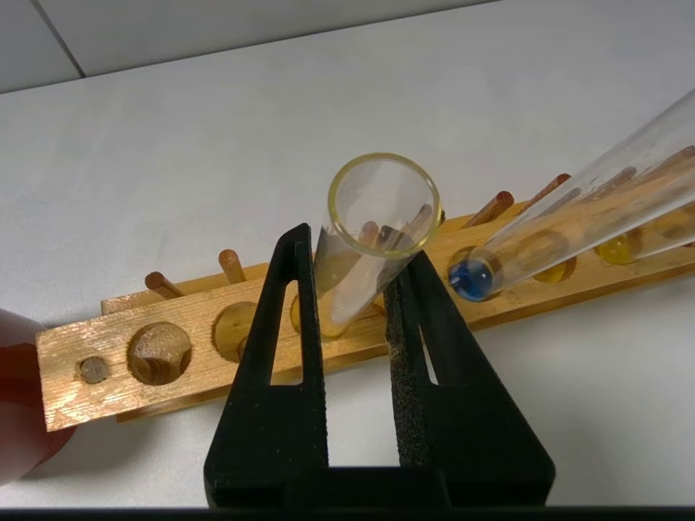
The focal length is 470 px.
the spot at [63, 168] or the wooden rack at [66, 375] in front: The wooden rack at [66, 375].
distance from camera to the spot at [139, 171]: 10.8 inches.
the spot at [51, 147] z-depth: 10.8 inches.
dist the wooden rack at [66, 375] to the spot at [51, 147]: 7.3 inches.
distance the spot at [63, 168] to the spot at [595, 398]: 13.1 inches.
the spot at [131, 37] depth: 10.8 inches.
est. distance the spot at [615, 399] to the spot at [131, 37]: 13.7 inches.
the spot at [210, 437] distance from viewpoint: 9.1 inches.
